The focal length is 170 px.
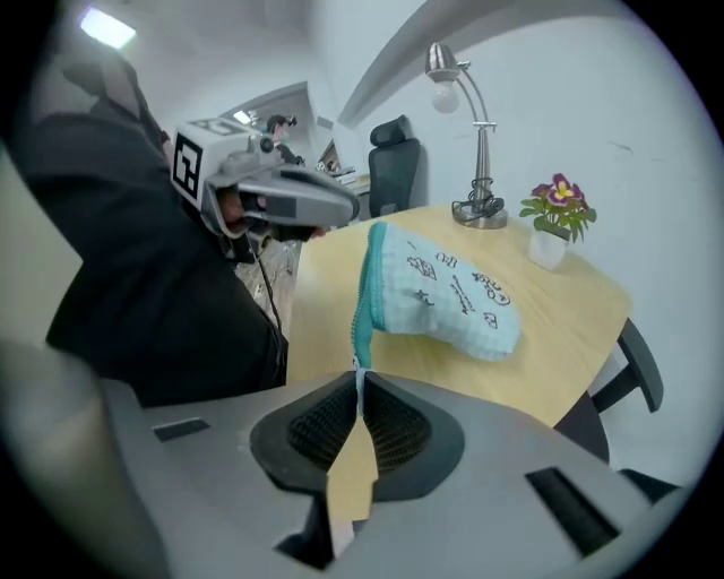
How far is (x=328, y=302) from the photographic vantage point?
0.288m

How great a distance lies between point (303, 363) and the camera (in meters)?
0.208

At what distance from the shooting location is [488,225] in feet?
1.154

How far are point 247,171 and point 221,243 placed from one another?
0.108 metres

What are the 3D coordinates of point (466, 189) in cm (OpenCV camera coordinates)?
(50.6, -46.4, 66.7)

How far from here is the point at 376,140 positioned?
995 mm

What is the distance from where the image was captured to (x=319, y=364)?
0.202m

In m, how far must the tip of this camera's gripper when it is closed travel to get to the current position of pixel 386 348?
0.101

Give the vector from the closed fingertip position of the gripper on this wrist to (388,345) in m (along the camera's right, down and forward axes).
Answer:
(0.042, 0.018, 0.093)

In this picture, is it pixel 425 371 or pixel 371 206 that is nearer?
pixel 425 371

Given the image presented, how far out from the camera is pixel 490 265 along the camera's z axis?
0.861ft

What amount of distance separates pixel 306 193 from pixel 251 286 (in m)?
2.211

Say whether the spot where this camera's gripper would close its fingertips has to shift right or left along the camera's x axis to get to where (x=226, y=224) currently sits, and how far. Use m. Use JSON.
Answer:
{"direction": "left", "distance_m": 0.123}

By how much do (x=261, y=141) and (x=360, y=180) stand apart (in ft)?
5.056

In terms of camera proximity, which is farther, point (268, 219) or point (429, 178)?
point (429, 178)

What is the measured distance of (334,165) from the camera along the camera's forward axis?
275.8 cm

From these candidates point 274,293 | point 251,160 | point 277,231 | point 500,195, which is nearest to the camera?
point 251,160

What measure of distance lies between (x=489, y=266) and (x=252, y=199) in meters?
0.354

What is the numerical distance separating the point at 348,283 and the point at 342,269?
54 mm

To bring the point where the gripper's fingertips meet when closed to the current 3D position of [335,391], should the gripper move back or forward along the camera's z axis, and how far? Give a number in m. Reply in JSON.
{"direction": "back", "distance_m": 0.021}

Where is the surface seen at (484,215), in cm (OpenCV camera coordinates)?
(30.6, -17.6, 34.6)

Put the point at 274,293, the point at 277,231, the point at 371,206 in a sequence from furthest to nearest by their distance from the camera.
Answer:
the point at 274,293
the point at 371,206
the point at 277,231

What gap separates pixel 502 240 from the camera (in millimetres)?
309

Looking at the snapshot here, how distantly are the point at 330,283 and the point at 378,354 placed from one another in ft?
0.589

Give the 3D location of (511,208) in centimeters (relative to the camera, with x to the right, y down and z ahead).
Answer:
(57.7, -29.9, 48.7)

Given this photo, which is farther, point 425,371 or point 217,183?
point 425,371

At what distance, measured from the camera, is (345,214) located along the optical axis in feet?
0.459
